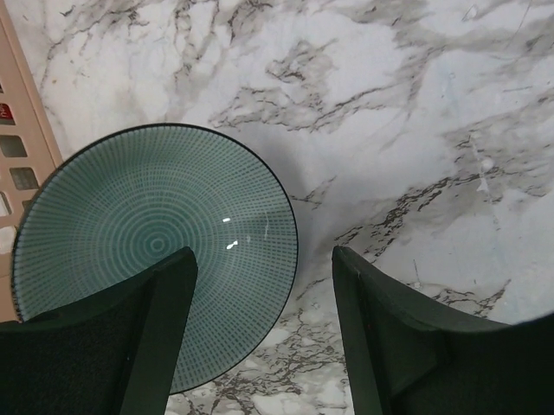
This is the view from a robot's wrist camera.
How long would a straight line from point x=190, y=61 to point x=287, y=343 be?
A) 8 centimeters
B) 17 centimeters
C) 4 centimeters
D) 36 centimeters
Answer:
B)
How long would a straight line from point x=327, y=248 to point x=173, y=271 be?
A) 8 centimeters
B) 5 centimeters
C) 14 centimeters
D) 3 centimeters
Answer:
A)
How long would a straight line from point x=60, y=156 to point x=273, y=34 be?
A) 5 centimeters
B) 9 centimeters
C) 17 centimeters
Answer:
C)
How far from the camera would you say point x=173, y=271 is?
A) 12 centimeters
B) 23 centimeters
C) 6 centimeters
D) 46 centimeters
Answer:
A)
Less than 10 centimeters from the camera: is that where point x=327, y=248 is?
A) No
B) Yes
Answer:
A)
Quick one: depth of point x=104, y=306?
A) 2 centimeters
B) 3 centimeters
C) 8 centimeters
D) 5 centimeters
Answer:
C)
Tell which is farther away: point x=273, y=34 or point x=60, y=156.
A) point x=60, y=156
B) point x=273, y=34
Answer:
A)
